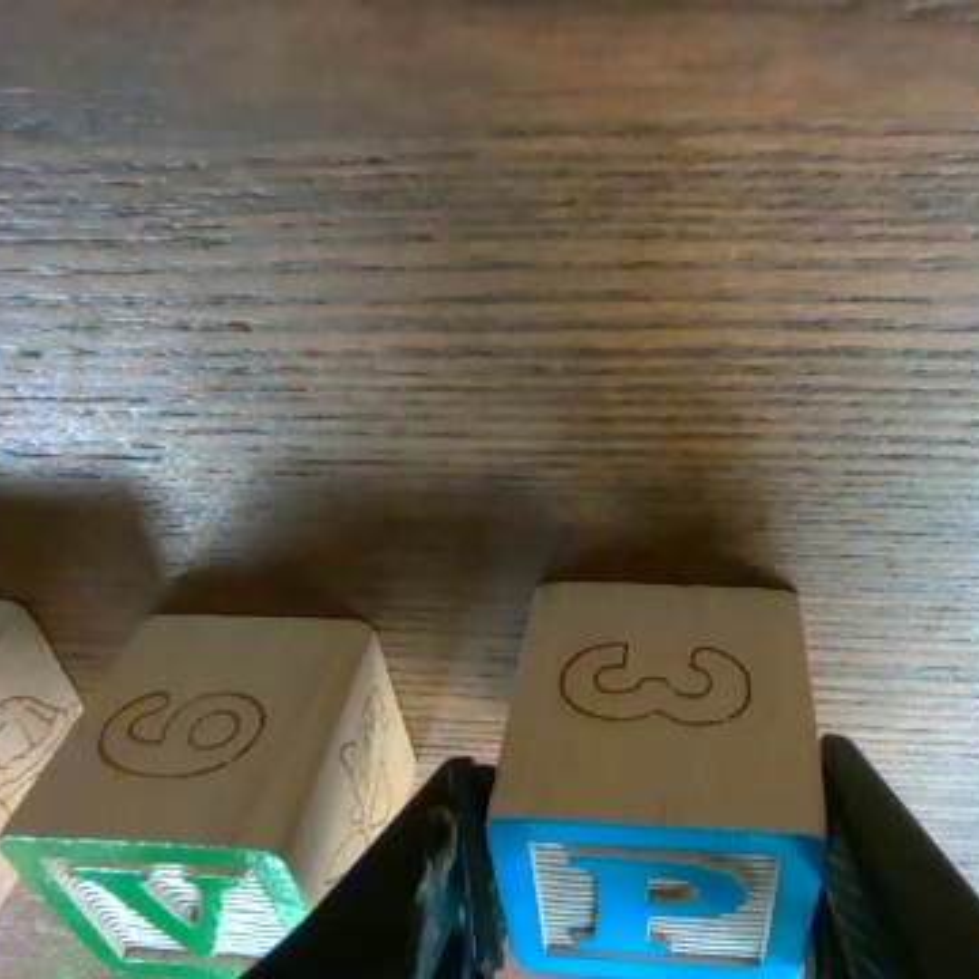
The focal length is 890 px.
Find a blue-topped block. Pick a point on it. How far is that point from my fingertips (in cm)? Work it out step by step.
Where the fingertips would meet: pixel (613, 804), depth ≈ 9.5 cm
Blue-topped block: pixel (656, 803), depth ≈ 7.5 cm
Forward = object depth - fingertip depth = 7.5 - 9.5 = -2.0 cm
Right of the fingertips ≈ 0.4 cm
Down from the fingertips ≈ -0.7 cm
Straight-line distance = sqrt(forward^2 + right^2 + down^2) = sqrt((-2.0)^2 + 0.4^2 + (-0.7)^2) = 2.2 cm
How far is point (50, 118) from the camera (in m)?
0.073
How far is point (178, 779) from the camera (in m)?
0.088
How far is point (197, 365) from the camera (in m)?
0.086
